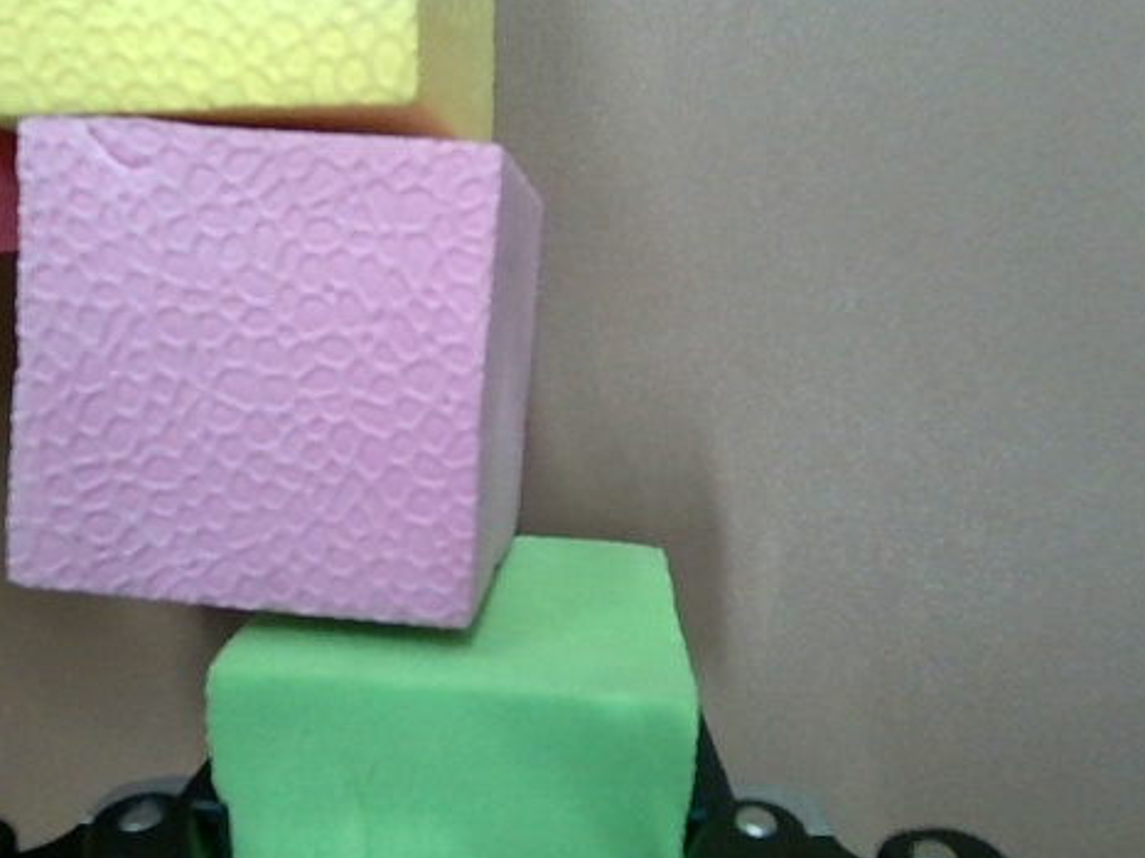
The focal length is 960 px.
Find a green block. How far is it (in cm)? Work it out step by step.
Pixel: (458, 802)
Edge pixels: (214, 759), (691, 759)
Apparent span = 691 - 214 = 477 px
True span ≈ 5.8 cm
Distance from the camera = focal length * true span / apparent span = 960 * 5.8 / 477 = 11.7 cm
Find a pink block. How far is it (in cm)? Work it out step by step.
Pixel: (276, 323)
Edge pixels: (252, 608), (283, 132)
Apparent span = sqrt((283 - 252)^2 + (608 - 132)^2) = 477 px
True span ≈ 6.0 cm
Distance from the camera = focal length * true span / apparent span = 960 * 6.0 / 477 = 12.1 cm
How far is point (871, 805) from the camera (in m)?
0.176
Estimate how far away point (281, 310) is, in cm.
11.7
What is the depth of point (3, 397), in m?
0.180
